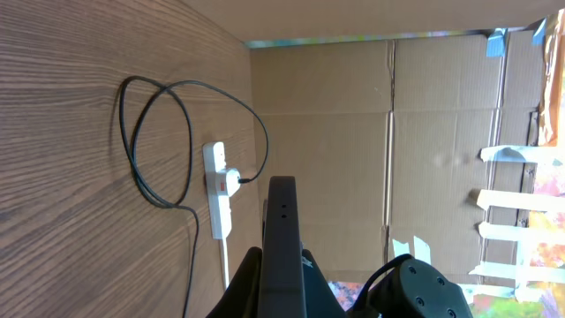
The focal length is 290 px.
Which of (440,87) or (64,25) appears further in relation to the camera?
(440,87)

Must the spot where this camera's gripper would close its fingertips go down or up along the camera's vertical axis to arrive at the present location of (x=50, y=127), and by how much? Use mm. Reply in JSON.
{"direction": "up", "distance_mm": 63}

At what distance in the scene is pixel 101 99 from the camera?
319mm

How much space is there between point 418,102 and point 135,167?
80.2cm

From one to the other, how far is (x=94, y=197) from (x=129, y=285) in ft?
0.42

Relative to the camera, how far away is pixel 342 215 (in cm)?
97.8

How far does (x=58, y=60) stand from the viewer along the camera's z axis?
26.9 cm

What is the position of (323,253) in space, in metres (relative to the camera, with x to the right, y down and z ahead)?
(0.143, 0.335, 1.017)

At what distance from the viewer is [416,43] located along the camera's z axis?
32.85 inches

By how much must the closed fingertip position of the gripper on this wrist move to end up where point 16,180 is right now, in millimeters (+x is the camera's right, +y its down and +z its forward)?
(-216, -16, 136)

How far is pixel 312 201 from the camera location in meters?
0.98

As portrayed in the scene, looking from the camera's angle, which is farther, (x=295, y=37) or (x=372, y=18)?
(x=295, y=37)

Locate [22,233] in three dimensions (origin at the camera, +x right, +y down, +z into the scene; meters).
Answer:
(-0.215, 0.061, 0.235)

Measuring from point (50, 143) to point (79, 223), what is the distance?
8.4cm

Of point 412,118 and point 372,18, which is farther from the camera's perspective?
point 412,118

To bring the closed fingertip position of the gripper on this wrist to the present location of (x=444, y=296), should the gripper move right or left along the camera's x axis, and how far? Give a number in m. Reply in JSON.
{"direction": "right", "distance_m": 0.128}

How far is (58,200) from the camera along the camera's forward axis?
266 mm

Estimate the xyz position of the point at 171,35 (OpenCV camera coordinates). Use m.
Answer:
(-0.181, -0.201, 0.463)

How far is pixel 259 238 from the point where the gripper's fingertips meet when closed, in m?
0.94

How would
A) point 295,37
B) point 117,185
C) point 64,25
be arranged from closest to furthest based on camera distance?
1. point 64,25
2. point 117,185
3. point 295,37

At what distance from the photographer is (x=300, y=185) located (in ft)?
3.21

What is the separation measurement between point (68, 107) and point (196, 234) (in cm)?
33.0

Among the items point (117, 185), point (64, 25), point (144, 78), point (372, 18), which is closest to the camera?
point (64, 25)

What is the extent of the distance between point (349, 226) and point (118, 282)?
2.542 feet

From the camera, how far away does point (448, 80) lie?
843mm

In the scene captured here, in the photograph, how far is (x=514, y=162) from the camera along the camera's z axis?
0.86 metres

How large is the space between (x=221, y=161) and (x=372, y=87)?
0.54 meters
